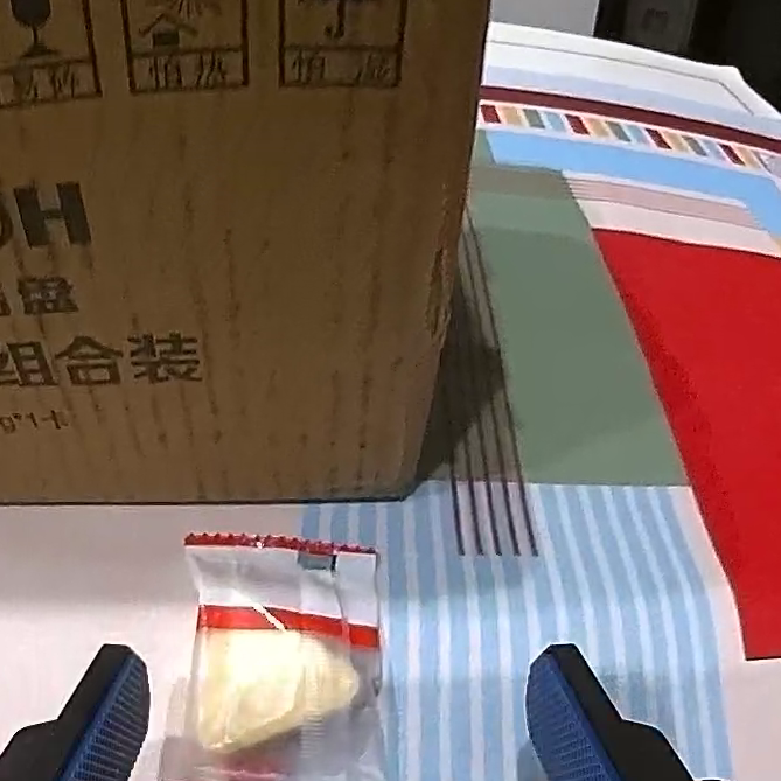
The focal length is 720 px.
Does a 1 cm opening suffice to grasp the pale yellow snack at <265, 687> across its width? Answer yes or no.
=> No.
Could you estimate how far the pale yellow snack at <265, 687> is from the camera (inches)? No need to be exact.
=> 5
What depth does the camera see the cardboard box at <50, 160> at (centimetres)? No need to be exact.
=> 10
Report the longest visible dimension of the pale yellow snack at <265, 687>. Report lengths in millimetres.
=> 32
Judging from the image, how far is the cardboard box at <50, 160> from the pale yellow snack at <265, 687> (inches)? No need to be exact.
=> 4
